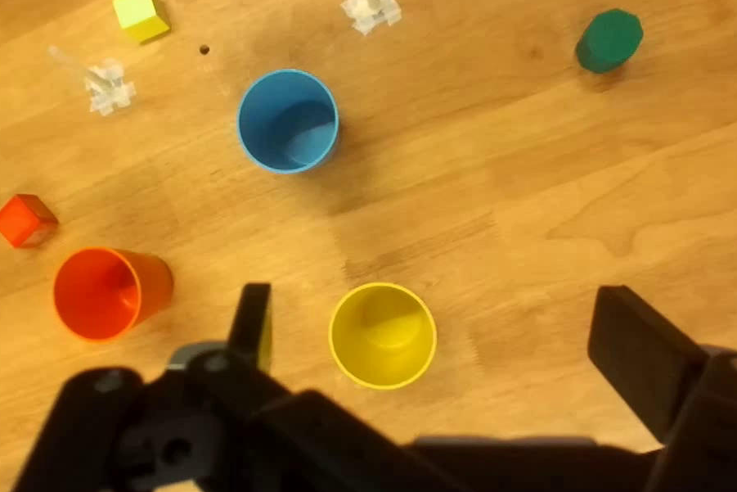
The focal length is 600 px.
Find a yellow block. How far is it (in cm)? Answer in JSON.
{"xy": [141, 15], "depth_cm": 51.9}
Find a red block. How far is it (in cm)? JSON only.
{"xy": [24, 220], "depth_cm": 54.3}
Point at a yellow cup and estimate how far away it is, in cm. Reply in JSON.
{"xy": [383, 336], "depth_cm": 51.7}
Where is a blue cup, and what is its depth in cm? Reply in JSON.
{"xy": [287, 122], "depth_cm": 52.4}
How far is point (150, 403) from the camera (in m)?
0.111
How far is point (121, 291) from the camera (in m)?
0.556
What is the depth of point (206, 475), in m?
0.116
